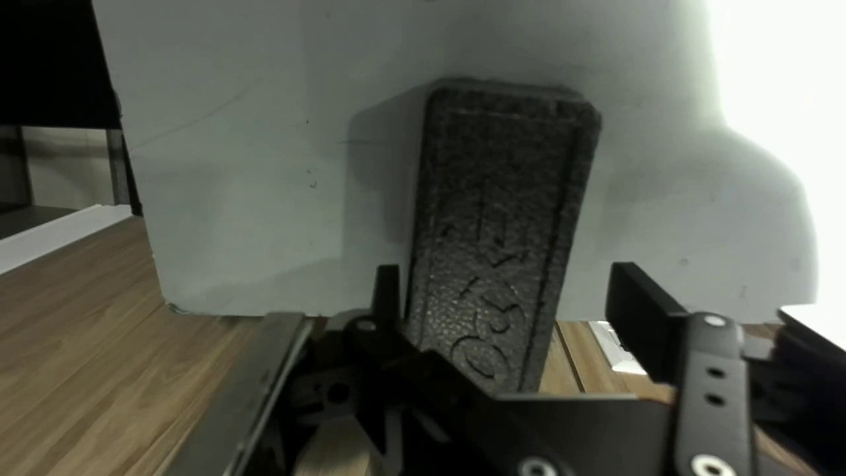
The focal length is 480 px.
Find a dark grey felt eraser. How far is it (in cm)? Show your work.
Pixel: (509, 134)
Edges: (416, 214), (569, 250)
Span in the image = √((569 - 416)² + (250 - 214)²) = 157 px
Real span ≈ 4.8 cm
Depth = focal length × real span / span in the image = 480 × 4.8 / 157 = 14.7 cm
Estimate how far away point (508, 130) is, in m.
0.14
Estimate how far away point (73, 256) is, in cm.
92.3
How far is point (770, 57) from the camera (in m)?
0.15
